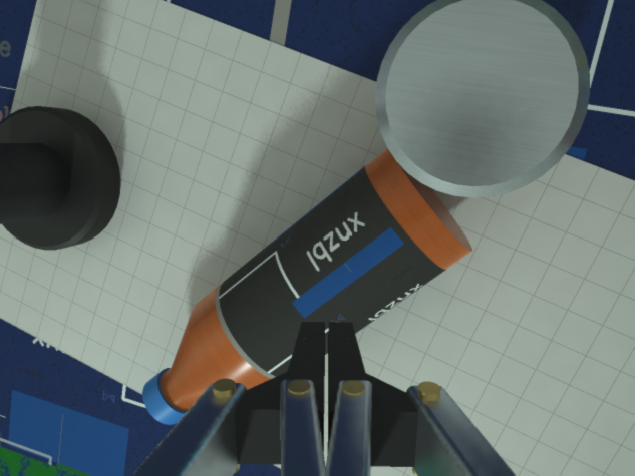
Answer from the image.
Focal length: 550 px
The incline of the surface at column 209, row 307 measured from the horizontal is 53°.
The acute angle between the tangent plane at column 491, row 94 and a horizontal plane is 0°.
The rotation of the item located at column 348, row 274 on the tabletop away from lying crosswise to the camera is 39°.
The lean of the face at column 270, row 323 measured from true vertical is 89°.
